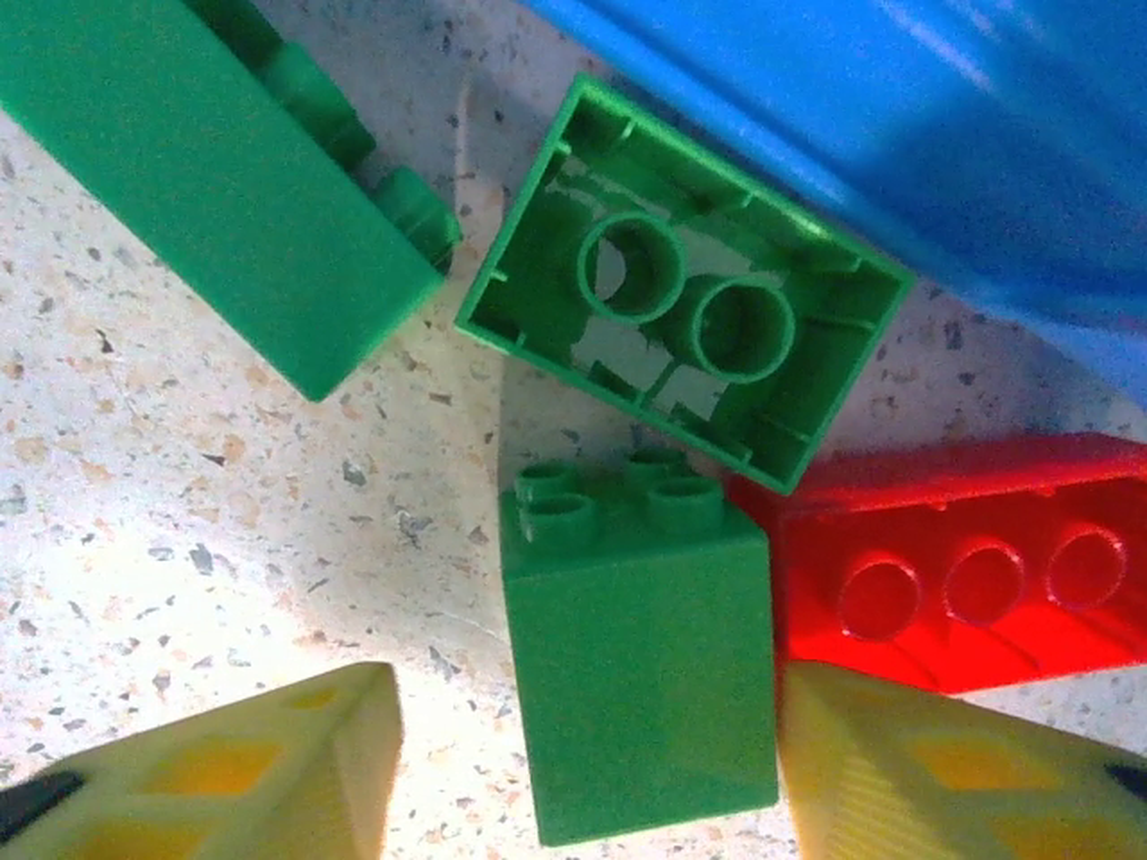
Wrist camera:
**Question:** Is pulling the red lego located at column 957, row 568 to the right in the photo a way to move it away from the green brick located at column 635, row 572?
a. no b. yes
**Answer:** b. yes

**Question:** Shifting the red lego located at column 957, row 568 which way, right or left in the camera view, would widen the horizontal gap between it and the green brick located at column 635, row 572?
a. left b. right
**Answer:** b. right

